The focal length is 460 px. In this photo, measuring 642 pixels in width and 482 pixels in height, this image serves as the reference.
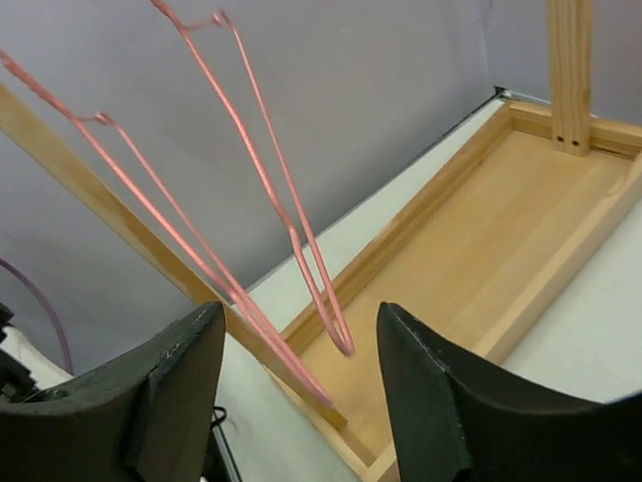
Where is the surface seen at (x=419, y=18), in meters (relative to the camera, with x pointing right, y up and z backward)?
(0.157, 0.356, -0.738)

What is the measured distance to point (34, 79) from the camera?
524mm

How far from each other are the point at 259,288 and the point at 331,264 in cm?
13.7

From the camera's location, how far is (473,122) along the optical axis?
33.02 inches

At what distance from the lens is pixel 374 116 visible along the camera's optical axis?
2.618 feet

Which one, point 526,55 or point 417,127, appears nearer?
point 526,55

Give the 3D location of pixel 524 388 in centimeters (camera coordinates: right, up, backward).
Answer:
(3.5, -2.6, -8.0)

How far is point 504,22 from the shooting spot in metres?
0.762

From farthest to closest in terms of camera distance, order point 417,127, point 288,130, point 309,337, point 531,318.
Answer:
point 417,127, point 288,130, point 309,337, point 531,318

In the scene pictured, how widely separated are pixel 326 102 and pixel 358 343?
14.97 inches

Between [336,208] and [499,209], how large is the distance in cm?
29.7

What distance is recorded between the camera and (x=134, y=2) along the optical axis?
53.6 centimetres

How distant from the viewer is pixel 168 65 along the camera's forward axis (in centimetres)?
59.1

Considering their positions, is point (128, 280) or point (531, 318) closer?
point (531, 318)

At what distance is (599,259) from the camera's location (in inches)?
23.04

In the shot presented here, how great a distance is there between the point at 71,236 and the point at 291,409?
15.82 inches

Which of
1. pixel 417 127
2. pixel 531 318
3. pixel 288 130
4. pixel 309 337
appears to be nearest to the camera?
pixel 531 318

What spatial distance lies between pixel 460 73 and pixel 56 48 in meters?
0.652

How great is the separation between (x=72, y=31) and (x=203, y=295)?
1.266 feet

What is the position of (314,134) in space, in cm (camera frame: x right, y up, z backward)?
(-1.2, 17.6, -75.7)

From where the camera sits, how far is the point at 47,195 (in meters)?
0.599

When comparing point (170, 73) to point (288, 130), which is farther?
point (288, 130)

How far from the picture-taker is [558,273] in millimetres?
545
